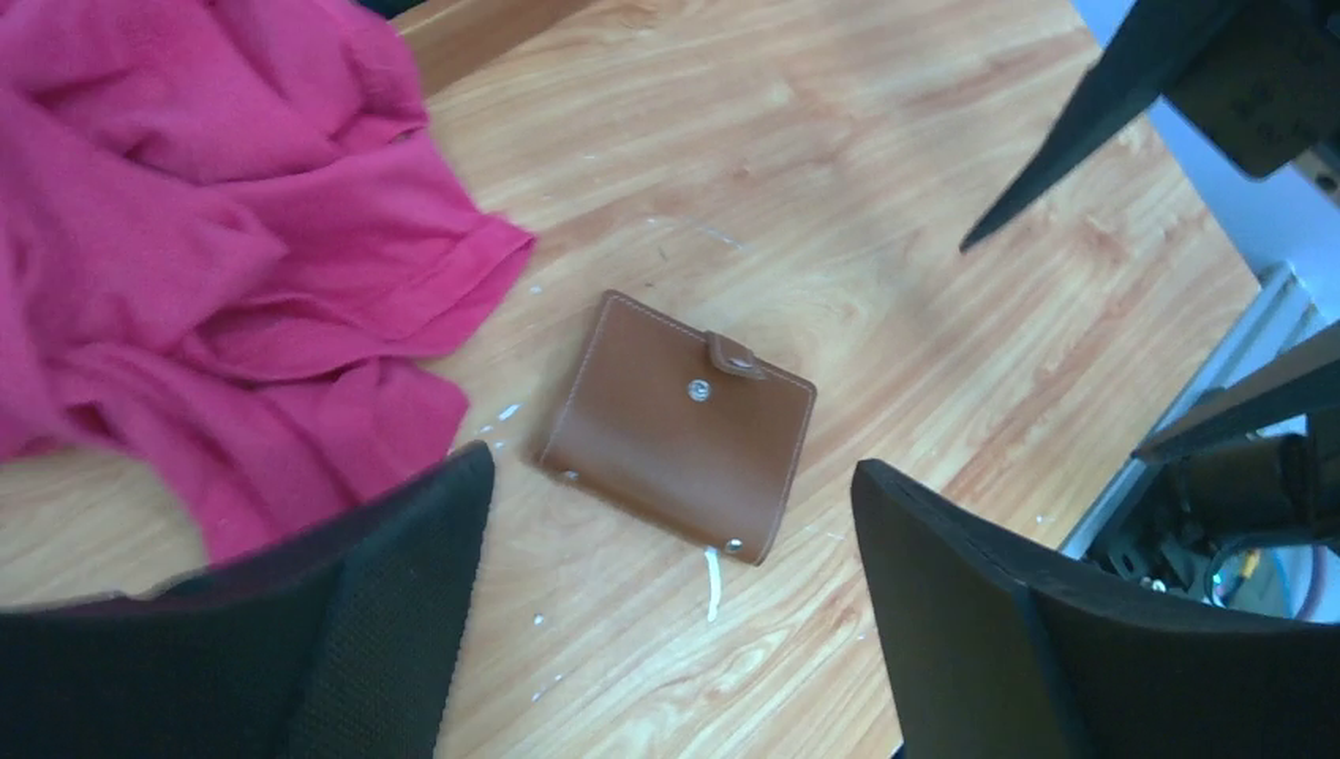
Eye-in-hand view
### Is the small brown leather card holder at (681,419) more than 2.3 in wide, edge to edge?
Yes.

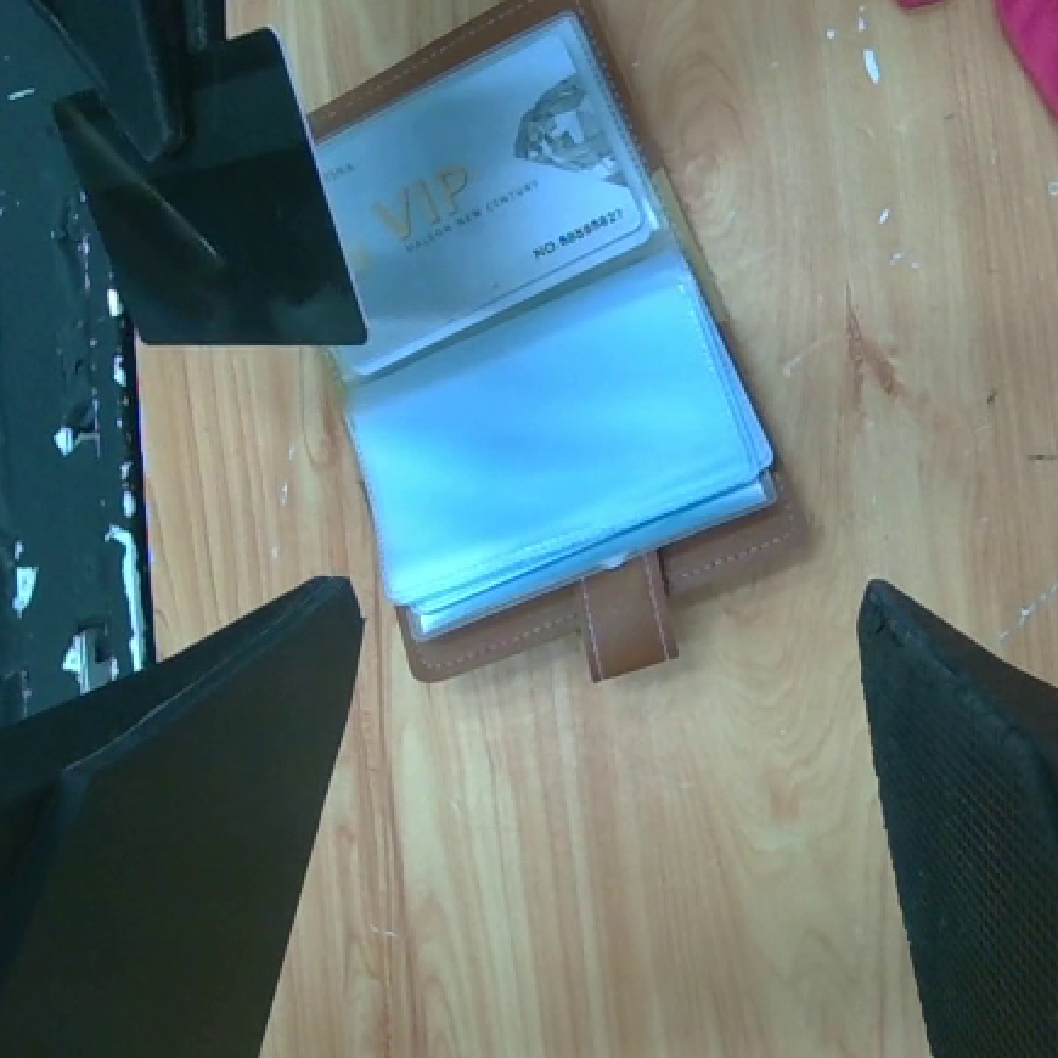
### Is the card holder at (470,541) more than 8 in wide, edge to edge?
No.

